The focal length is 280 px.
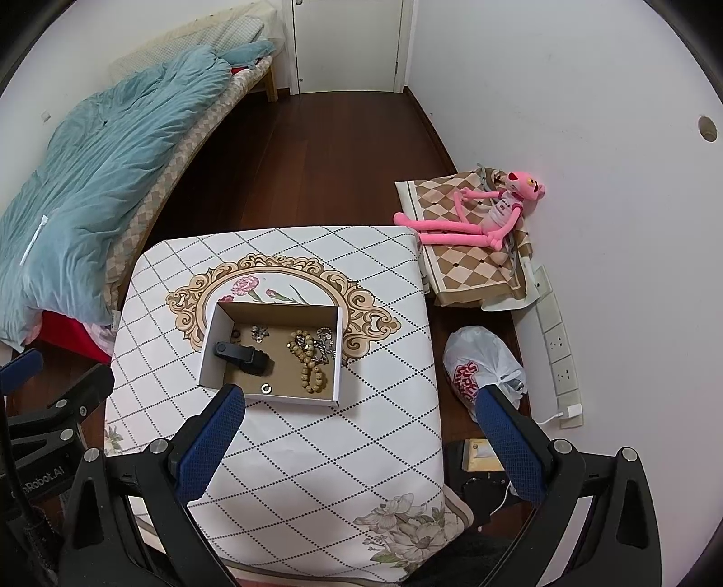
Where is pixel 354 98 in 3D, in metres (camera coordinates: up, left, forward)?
(1.619, 0.037, 1.723)

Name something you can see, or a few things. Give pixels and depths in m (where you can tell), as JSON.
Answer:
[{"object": "black watch", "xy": [244, 355], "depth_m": 0.338}, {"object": "open cardboard box", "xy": [212, 342], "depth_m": 0.335}, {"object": "white plastic bag", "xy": [483, 366], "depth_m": 0.671}, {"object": "pink plush toy", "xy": [504, 211], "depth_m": 0.675}, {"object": "silver chain", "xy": [326, 342]}, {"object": "teal duvet", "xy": [91, 180]}]

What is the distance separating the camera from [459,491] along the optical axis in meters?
0.633

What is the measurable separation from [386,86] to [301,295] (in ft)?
7.381

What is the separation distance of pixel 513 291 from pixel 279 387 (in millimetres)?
680

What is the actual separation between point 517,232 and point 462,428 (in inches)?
23.91

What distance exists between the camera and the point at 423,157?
1.351 meters

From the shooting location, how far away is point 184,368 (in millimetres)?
373

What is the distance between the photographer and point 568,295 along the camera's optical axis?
54.7cm

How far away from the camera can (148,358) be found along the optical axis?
37.4 centimetres

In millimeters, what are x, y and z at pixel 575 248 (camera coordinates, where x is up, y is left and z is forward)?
(141, -515, 505)

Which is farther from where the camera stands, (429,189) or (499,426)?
(429,189)

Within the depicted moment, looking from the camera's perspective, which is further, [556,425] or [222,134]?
[222,134]

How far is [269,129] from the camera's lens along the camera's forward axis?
1.473 meters

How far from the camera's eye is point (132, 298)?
1.386 ft

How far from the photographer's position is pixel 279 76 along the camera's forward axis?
157.9 centimetres

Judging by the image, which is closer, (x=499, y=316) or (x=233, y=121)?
(x=499, y=316)

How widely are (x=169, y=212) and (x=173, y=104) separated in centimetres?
62.9
